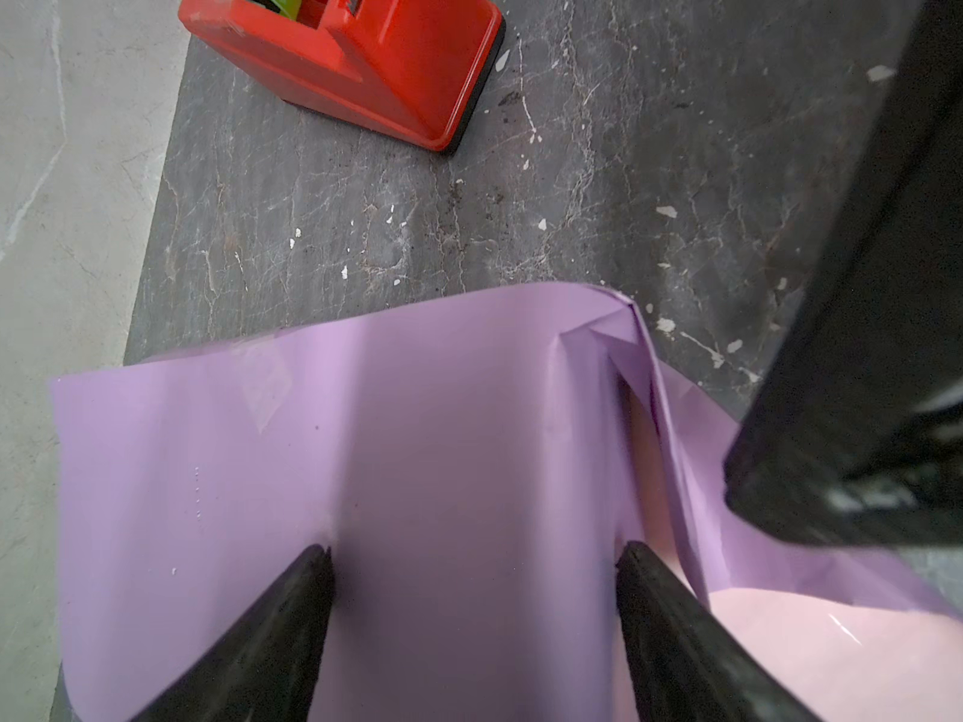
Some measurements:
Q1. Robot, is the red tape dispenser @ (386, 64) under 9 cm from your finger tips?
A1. No

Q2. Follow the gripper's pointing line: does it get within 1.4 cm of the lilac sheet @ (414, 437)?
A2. No

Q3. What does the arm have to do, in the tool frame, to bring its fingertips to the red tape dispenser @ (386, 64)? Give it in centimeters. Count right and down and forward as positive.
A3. [-3.1, -10.7, 11.5]

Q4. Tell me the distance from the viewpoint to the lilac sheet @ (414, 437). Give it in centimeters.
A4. 8.6

